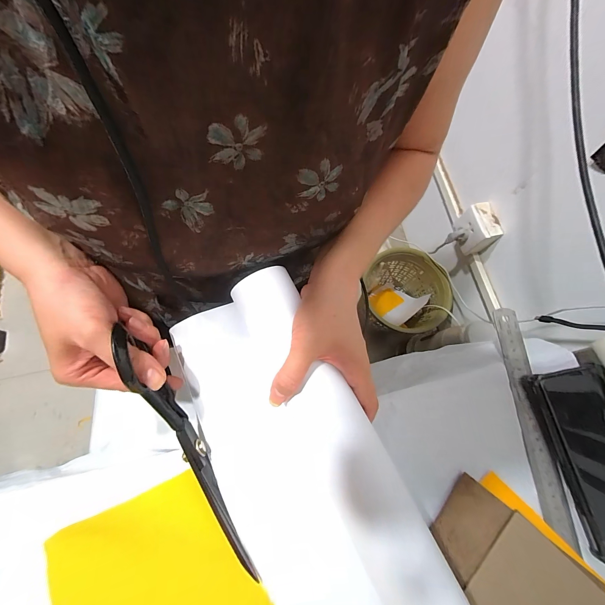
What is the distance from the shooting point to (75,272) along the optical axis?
0.22m

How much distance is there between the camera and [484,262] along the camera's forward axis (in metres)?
0.68

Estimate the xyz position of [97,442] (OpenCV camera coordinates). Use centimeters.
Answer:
(-27.7, 18.9, 37.6)

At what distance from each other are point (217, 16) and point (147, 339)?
221 millimetres

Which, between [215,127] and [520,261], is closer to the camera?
[215,127]

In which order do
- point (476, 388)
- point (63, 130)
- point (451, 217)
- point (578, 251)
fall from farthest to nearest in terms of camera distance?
1. point (451, 217)
2. point (578, 251)
3. point (476, 388)
4. point (63, 130)

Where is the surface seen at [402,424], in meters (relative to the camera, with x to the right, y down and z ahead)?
(0.102, 0.124, 0.282)

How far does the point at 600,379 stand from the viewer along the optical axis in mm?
298

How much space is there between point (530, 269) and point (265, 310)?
0.59 metres

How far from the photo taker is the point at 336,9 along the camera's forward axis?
13.2 centimetres

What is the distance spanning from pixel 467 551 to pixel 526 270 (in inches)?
20.89

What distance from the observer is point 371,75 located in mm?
166

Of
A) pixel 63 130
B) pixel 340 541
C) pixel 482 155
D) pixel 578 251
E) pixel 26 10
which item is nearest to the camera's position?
pixel 26 10

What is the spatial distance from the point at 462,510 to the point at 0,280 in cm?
155.9

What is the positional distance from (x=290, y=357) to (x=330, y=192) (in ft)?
0.43

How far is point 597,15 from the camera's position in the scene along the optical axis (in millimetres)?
382

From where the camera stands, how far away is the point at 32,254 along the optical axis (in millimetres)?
213

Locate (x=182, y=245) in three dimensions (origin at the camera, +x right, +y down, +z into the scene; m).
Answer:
(-0.091, -0.044, 0.211)

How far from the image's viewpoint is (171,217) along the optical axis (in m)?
0.20

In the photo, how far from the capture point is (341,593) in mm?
227

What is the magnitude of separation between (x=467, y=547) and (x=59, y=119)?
17.14 inches

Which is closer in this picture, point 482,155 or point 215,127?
point 215,127

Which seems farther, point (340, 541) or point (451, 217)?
point (451, 217)
